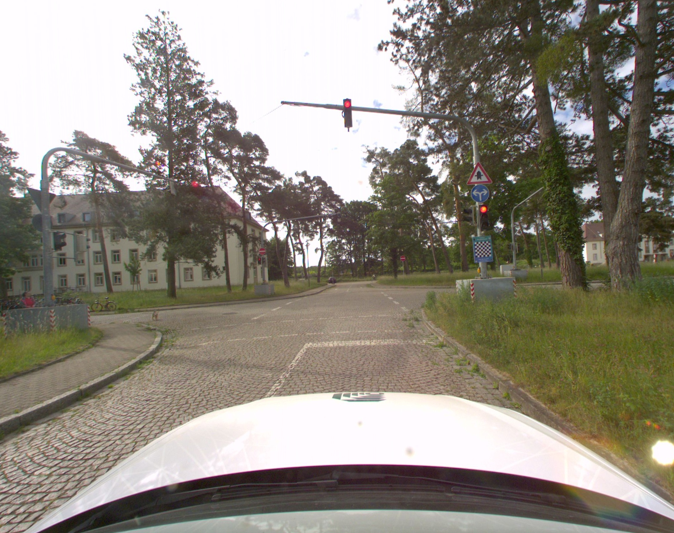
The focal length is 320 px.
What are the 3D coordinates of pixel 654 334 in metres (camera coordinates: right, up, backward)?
(4.70, -0.99, -4.41)

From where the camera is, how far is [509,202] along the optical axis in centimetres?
3802

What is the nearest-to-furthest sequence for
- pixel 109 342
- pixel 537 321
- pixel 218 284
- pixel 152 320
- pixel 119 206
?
1. pixel 537 321
2. pixel 109 342
3. pixel 152 320
4. pixel 119 206
5. pixel 218 284

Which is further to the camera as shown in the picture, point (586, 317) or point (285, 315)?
point (285, 315)

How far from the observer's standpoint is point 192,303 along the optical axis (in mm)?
23414

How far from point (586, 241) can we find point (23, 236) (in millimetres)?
35629

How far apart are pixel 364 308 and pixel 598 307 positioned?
8877mm

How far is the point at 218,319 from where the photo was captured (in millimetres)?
14012

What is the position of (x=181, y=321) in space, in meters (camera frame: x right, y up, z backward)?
(-6.75, -2.38, -14.28)

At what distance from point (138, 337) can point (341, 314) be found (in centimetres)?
669

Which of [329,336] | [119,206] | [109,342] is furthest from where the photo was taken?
[119,206]

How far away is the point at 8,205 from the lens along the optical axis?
26.1m

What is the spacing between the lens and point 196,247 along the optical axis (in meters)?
23.0

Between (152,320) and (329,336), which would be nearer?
(329,336)

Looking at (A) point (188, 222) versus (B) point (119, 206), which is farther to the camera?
(B) point (119, 206)

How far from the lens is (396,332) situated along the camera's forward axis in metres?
8.03

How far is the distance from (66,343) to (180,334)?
2853mm

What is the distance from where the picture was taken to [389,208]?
40581mm

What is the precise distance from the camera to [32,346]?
24.4 feet

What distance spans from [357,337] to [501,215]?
124 feet

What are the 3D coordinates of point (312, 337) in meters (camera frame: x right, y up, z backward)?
(-0.59, -1.75, -7.96)

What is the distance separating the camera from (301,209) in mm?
32145

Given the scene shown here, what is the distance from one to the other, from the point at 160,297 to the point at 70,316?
62.8ft
